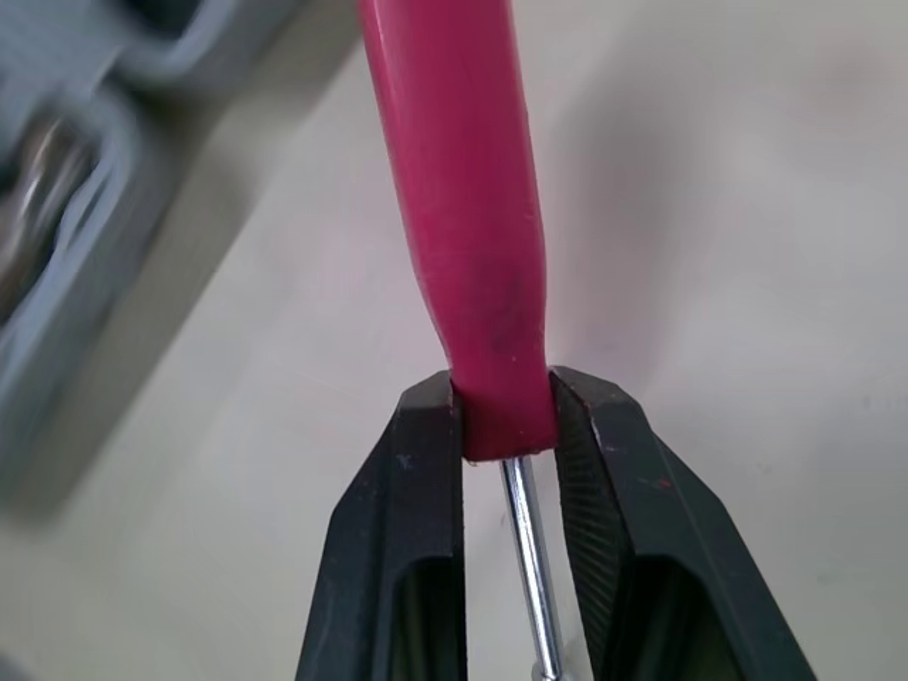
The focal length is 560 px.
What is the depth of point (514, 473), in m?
0.097
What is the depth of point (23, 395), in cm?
13.0
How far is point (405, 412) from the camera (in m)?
0.080
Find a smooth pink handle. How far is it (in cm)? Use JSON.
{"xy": [443, 56], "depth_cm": 7.2}
